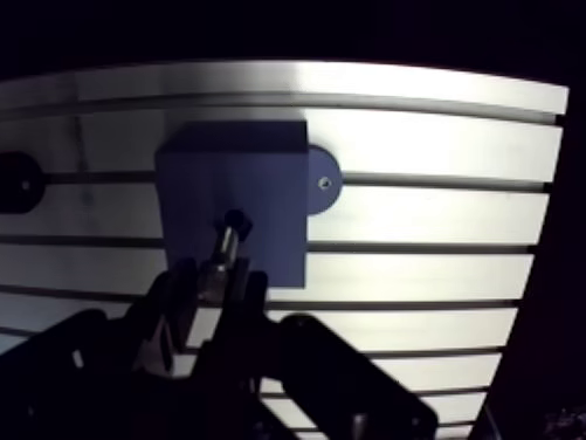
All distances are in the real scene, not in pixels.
Q1. How far off is the spot at pixel (532,164) from the spot at pixel (105,193)?
A1. They're about 29.5 cm apart.

Q2. What's the distance to the spot at pixel (532,164) from the camera position?
A2. Approximately 27.5 cm.

Q3. Estimate how far the spot at pixel (461,187) lies from the spot at pixel (57,78) in the physical scene.
A3. It's about 28.0 cm.

Q4. Could you estimate how far the spot at pixel (461,187) is from the camera?
A4. 28.8 cm from the camera.

Q5. How far from the camera would you say the spot at pixel (446,150) is?
A5. The spot at pixel (446,150) sits about 27.4 cm away.

Q6. What depth does the camera see the spot at pixel (105,193) at?
A6. That's 29.1 cm.

Q7. how far the spot at pixel (70,221) from the spot at pixel (446,150)
A7. roughly 26.6 cm

Q8. How far does the spot at pixel (57,78) lie from the point of view of this shot?
A8. It's about 25.6 cm away.

